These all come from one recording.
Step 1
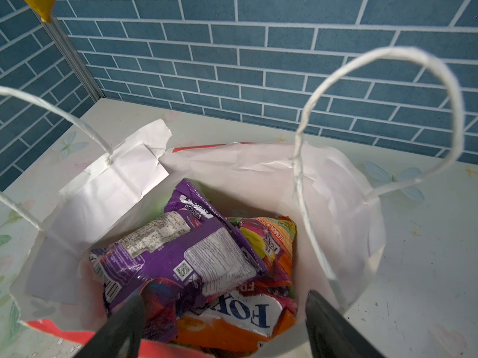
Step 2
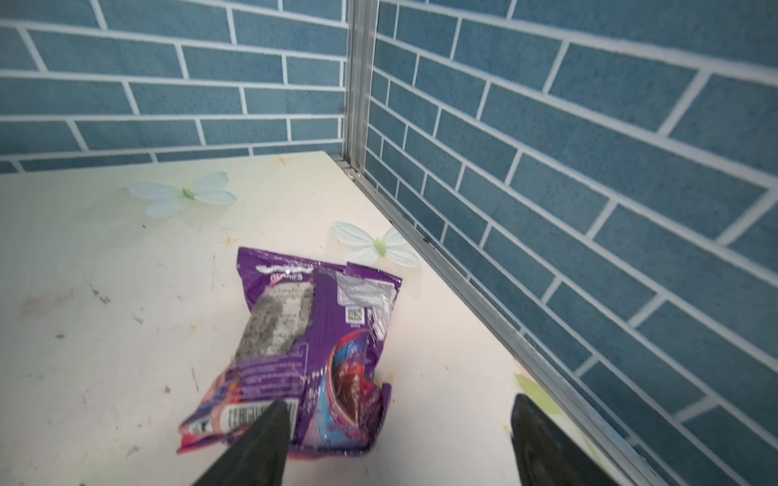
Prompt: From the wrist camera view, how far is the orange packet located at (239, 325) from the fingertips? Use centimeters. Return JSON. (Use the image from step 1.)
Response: {"answer_cm": 11.0}

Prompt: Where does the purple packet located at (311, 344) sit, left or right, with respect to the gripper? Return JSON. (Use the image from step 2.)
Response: {"answer": "left"}

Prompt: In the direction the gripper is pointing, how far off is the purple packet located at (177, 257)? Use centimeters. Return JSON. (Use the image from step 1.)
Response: {"answer_cm": 6.6}

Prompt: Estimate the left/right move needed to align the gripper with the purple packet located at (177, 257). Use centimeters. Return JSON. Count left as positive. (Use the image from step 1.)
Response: {"left_cm": 3.5}

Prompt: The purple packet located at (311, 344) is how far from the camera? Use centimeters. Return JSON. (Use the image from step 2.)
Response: {"answer_cm": 15.2}

